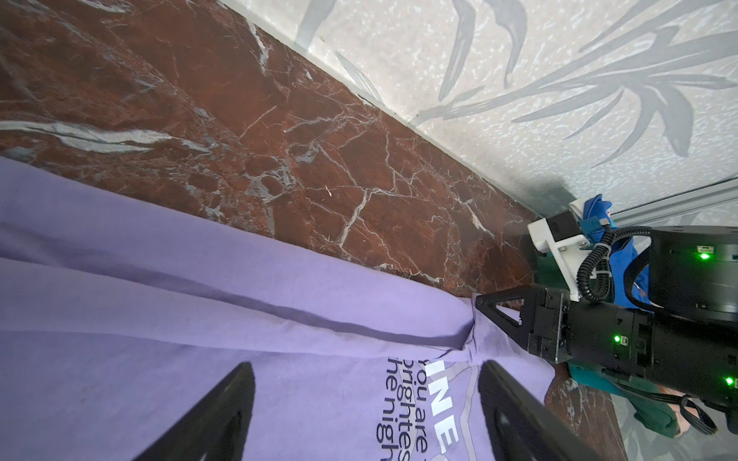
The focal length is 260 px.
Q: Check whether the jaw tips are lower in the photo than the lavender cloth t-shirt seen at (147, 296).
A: yes
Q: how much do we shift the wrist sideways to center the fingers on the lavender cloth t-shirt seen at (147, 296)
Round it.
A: 14 centimetres to the left
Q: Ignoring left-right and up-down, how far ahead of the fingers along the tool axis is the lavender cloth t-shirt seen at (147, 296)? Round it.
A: about 7 centimetres
